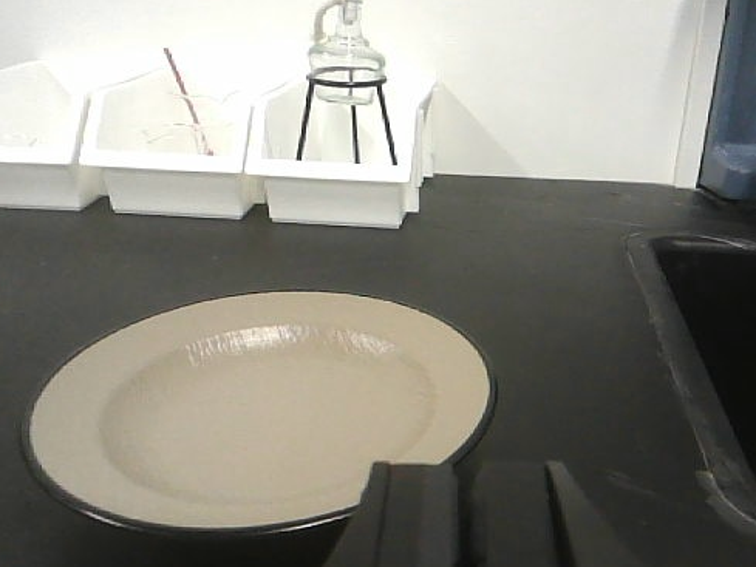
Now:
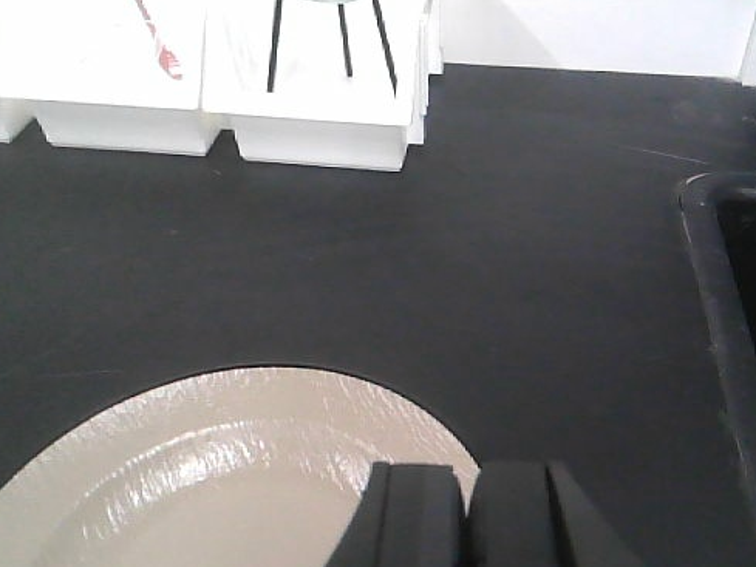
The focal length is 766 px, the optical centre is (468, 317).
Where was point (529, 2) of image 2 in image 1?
[502, 124]
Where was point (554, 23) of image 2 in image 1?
[522, 141]
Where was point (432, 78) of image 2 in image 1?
[424, 177]
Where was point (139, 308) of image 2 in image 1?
[188, 297]
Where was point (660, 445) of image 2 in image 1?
[609, 370]
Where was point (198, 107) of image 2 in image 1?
[241, 171]
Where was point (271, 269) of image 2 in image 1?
[294, 278]
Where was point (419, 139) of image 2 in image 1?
[415, 208]
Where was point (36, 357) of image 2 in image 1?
[104, 321]
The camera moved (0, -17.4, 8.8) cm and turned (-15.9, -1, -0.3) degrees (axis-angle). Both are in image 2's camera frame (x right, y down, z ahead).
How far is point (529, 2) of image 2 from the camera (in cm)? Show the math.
Match in image 1: (502, 124)
Lens distortion: small
Corrected for the turn = (502, 124) rotated by (15.9, 1, 0.3) degrees = (522, -126)
Parallax in y = -126 − 2 = -128 px
Pixels from centre = -126 − 317 = -443 px
Depth = (focal length × move down − pixels from centre × move ahead) ÷ parallax = (766 × (-17.4) − (-443) × 8.8) ÷ (-128) = (-13328.4 − (-3898.4)) ÷ (-128) = -9430 ÷ (-128) = 73.7 cm
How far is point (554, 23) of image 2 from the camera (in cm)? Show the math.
Match in image 1: (522, 141)
Lens distortion: small
Corrected for the turn = (522, 141) rotated by (15.9, 1, 0.3) degrees = (544, -105)
Parallax in y = -105 − 23 = -128 px
Pixels from centre = -105 − 317 = -422 px
Depth = (focal length × move down − pixels from centre × move ahead) ÷ parallax = (766 × (-17.4) − (-422) × 8.8) ÷ (-128) = (-13328.4 − (-3713.6)) ÷ (-128) = -9614.8 ÷ (-128) = 75.1 cm
